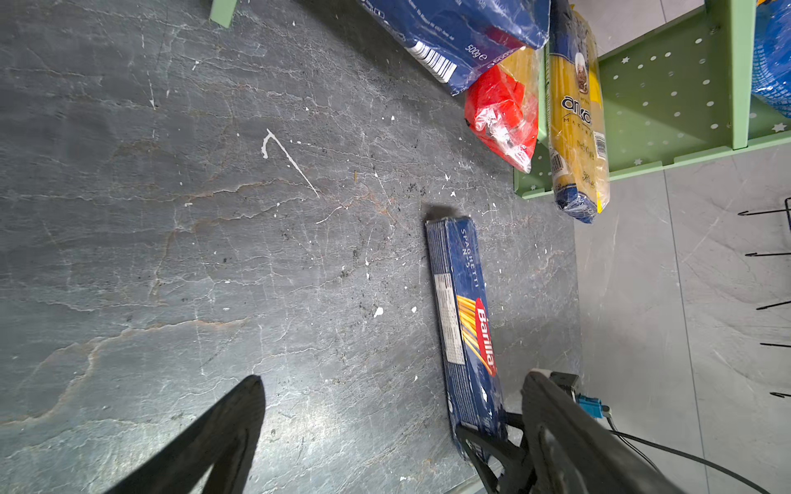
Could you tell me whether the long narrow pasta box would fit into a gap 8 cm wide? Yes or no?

yes

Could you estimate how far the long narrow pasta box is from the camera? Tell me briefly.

31.5 cm from the camera.

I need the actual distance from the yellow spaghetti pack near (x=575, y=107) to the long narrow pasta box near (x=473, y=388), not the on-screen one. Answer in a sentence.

I get 32.5 cm.

